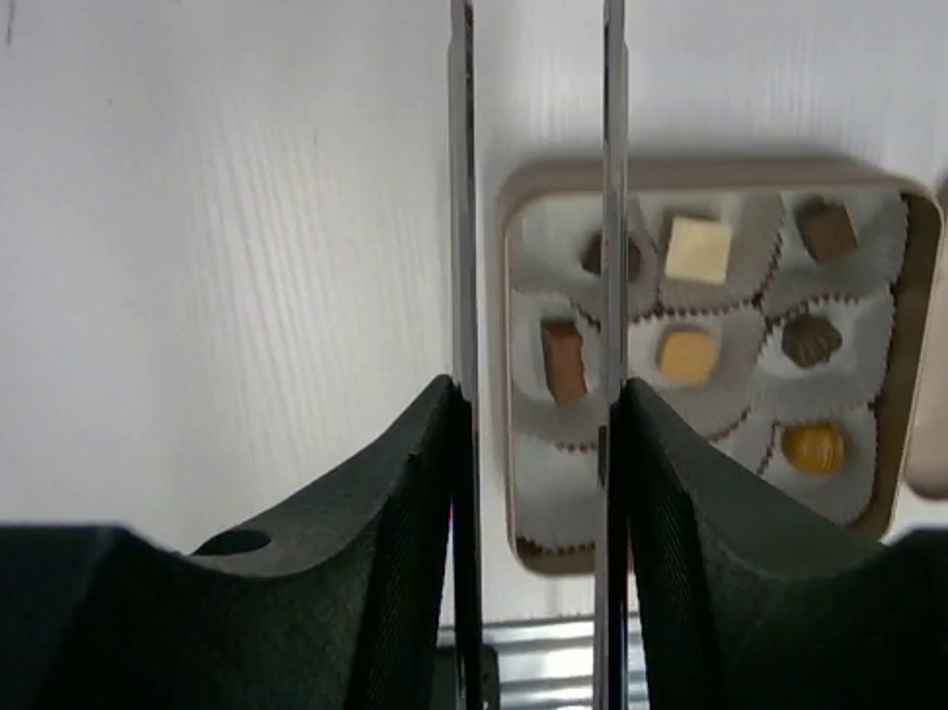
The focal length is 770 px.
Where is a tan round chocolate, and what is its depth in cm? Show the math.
Position in the image: (812, 445)
Edges: (783, 449), (845, 449)
Size in the image = 845 - 783 = 62 px
Actual size ~ 3.1 cm
Distance = focal length * actual size / size in the image = 770 * 3.1 / 62 = 38.5 cm
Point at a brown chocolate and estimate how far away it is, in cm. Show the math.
Position in the image: (560, 338)
Edges: (560, 323), (567, 402)
Size in the image = sqrt((567 - 560)**2 + (402 - 323)**2) = 79 px
Actual size ~ 3.9 cm
Distance = focal length * actual size / size in the image = 770 * 3.9 / 79 = 38.0 cm
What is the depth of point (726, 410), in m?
0.369
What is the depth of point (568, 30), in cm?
32.7
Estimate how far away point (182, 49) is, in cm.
31.5
